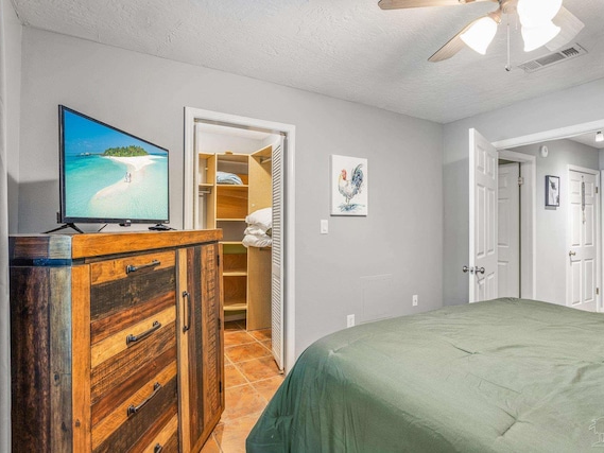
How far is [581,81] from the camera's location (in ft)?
8.64

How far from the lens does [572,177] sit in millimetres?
4277

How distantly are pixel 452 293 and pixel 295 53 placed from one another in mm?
2984

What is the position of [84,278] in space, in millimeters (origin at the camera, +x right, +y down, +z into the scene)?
(-644, 154, 988)

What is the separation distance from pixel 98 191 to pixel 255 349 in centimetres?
241

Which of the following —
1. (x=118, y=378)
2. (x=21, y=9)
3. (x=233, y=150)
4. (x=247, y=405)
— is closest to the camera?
(x=118, y=378)

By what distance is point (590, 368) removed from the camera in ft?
3.46

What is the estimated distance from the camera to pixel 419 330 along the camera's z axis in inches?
58.1

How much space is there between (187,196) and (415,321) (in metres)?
1.73

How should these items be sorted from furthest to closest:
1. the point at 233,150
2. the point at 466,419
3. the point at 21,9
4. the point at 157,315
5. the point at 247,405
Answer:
1. the point at 233,150
2. the point at 247,405
3. the point at 21,9
4. the point at 157,315
5. the point at 466,419

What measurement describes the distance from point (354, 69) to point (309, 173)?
2.95ft

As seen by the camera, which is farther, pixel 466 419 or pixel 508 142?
pixel 508 142

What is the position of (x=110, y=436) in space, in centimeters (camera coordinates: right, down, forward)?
(-64, 70, 111)

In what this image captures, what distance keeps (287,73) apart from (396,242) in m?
1.97

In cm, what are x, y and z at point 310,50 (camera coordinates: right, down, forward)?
(6, -118, 219)

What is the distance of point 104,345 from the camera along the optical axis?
42.4 inches

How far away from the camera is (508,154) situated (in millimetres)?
3647

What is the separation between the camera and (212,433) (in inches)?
80.6

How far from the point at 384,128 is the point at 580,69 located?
5.14 feet

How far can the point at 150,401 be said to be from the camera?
4.37ft

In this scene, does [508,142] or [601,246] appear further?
[601,246]

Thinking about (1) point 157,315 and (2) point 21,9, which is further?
(2) point 21,9

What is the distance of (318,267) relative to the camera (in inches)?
116
